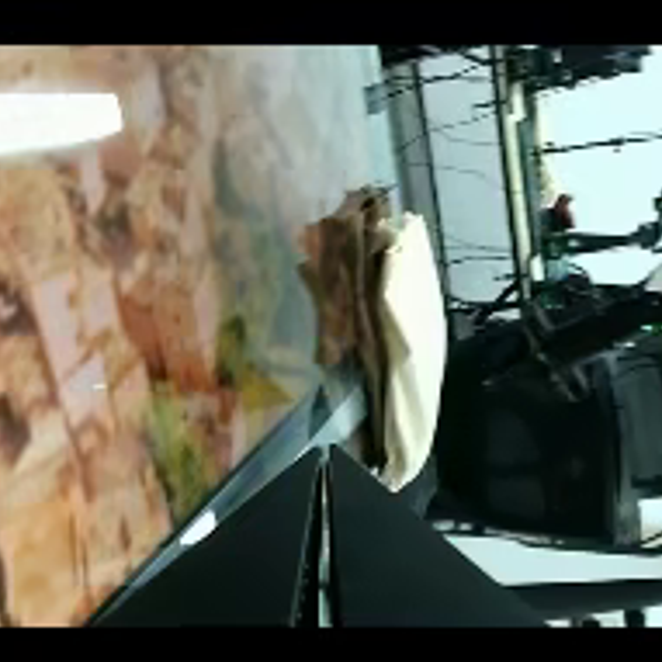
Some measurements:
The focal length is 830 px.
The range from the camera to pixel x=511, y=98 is 244.5 cm.
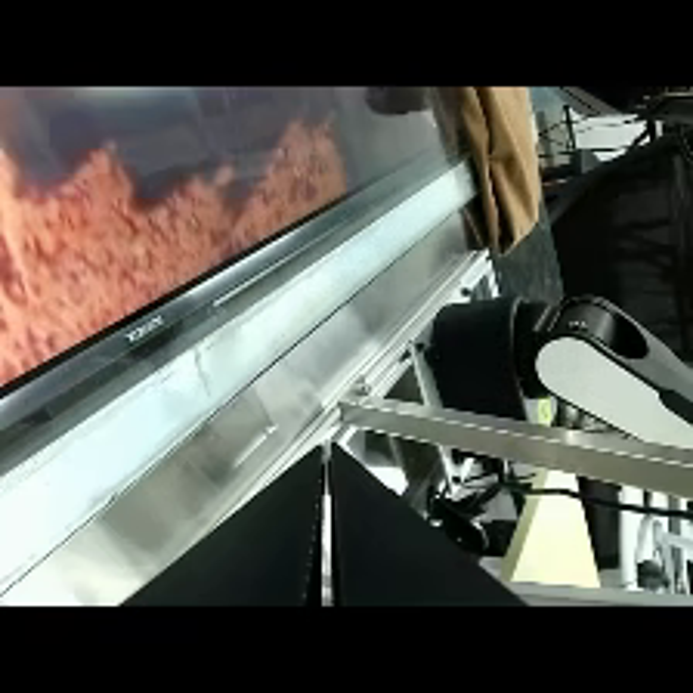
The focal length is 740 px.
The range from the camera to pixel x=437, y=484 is 62.0 cm.
